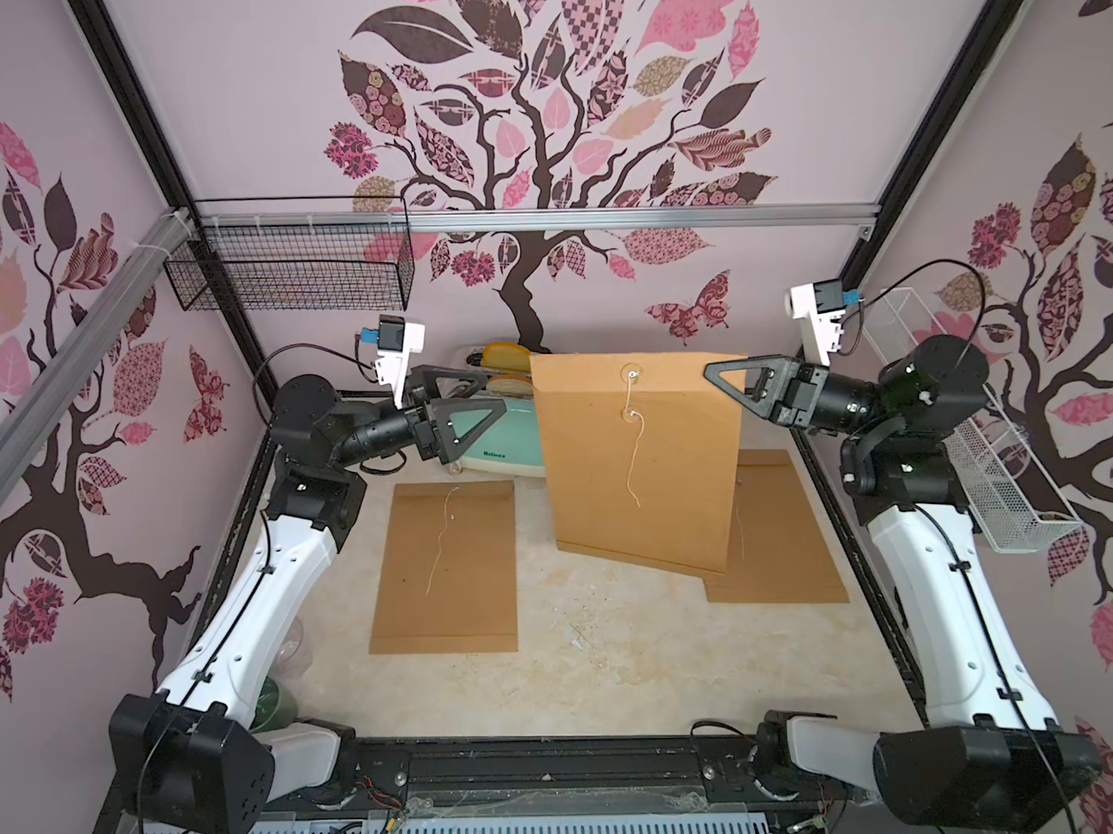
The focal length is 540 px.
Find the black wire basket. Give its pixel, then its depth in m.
(354, 251), 0.951 m
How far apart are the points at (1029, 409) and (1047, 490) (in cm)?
10.6
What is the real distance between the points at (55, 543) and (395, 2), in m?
0.825
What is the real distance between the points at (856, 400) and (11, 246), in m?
0.924
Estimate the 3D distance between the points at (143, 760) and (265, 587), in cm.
14.1
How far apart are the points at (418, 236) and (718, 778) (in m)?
0.986
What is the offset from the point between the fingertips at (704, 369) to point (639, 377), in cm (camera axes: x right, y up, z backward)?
-6.3, -0.7, -2.3
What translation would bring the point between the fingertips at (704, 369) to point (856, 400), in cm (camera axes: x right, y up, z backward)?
13.1, -3.7, 4.8
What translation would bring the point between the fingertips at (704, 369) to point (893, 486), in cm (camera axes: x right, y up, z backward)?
14.0, -11.8, 8.6
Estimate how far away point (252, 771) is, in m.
0.431
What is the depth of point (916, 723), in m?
0.806
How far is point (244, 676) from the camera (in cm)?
42.7
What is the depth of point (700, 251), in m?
1.009
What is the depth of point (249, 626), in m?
0.446
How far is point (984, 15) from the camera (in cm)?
72.6
